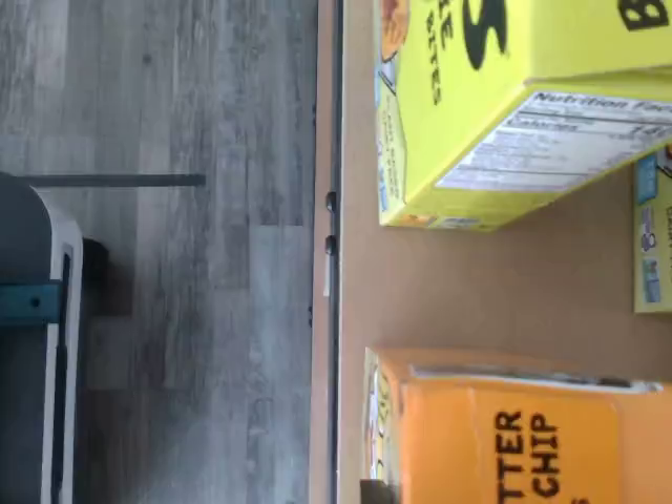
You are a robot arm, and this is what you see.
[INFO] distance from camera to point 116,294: 37.8 in
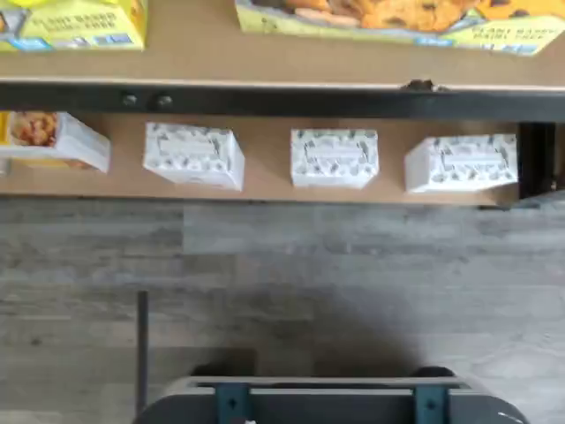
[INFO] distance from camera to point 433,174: 28.9 in
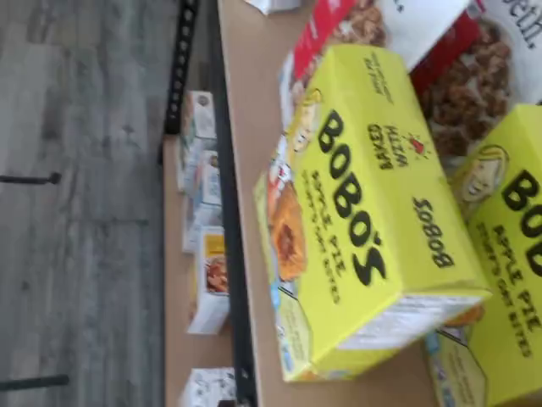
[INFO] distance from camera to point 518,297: 11.4 in
